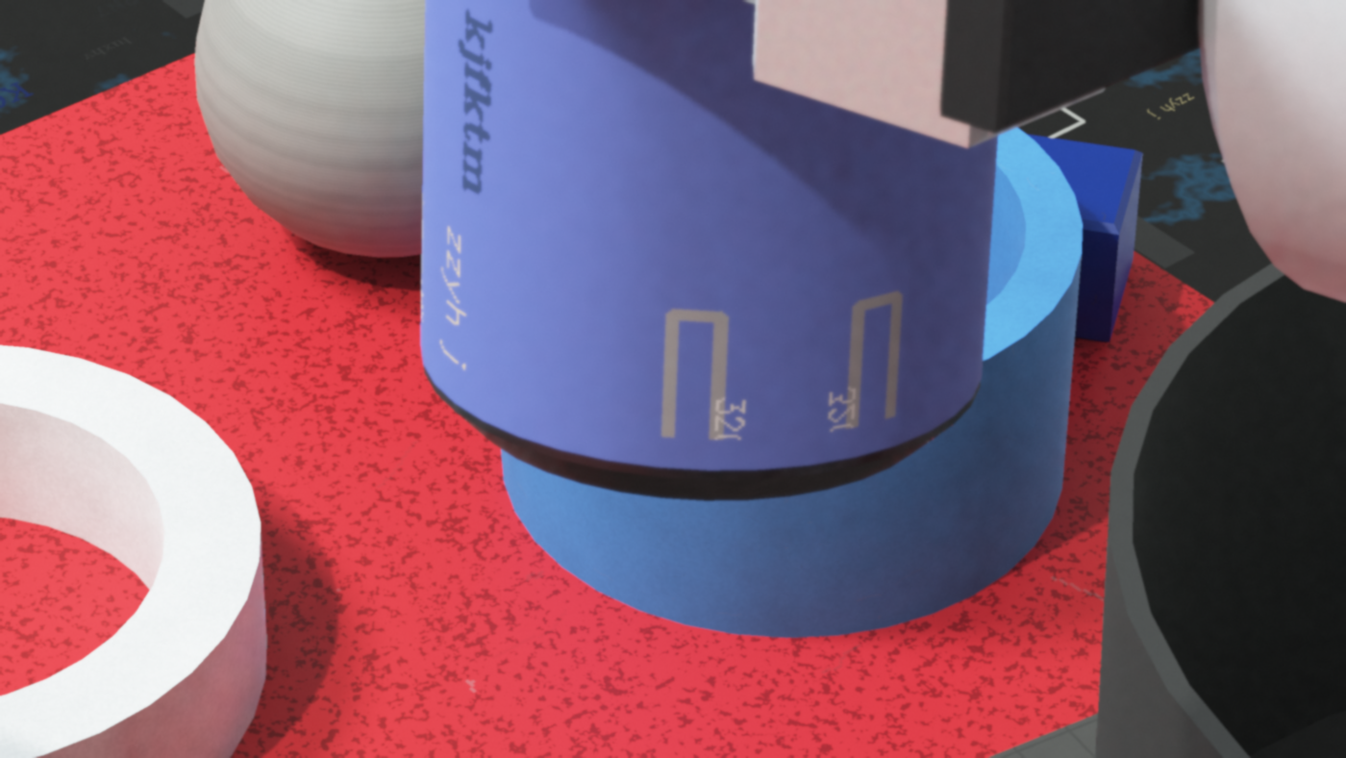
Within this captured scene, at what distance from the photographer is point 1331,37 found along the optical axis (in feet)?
1.083

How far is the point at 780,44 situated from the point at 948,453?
36.1 cm

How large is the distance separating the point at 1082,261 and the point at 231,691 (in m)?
0.174

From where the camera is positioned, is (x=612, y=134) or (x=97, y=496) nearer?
(x=612, y=134)

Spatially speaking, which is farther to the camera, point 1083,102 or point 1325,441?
point 1083,102

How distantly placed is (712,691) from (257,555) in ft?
0.245

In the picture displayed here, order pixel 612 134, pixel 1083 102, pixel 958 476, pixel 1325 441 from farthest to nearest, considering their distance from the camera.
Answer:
pixel 1083 102
pixel 958 476
pixel 1325 441
pixel 612 134

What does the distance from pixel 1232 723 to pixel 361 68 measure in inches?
7.33

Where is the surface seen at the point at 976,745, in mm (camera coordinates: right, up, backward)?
(47, -57, -698)

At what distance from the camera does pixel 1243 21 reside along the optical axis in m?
0.335

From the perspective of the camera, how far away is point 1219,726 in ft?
1.836

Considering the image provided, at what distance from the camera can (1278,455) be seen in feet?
2.154

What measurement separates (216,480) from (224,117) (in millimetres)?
85

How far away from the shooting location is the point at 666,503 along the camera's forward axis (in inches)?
27.84

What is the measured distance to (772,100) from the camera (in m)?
0.389

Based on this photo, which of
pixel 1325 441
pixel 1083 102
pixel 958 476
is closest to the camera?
pixel 1325 441

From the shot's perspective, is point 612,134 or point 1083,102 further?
point 1083,102

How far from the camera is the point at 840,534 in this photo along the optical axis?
2.316ft

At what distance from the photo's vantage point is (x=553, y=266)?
399 mm

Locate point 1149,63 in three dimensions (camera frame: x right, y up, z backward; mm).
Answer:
(36, 24, -340)

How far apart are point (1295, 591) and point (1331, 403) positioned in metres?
0.034

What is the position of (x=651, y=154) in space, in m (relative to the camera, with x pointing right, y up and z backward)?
(-0.002, 0.019, -0.391)

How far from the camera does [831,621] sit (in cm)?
71.7
